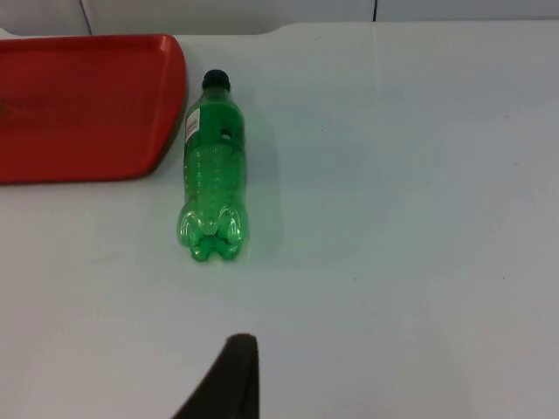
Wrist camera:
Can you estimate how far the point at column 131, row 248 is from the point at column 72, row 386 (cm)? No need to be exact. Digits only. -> 13
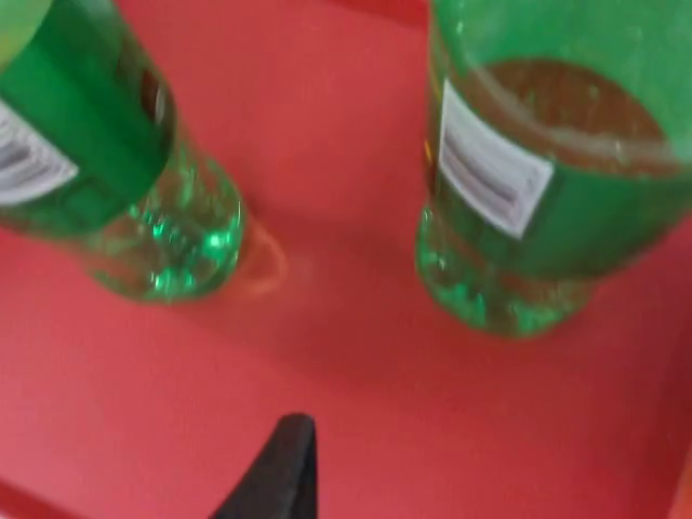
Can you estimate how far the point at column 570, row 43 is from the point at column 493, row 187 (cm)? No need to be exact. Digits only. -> 3
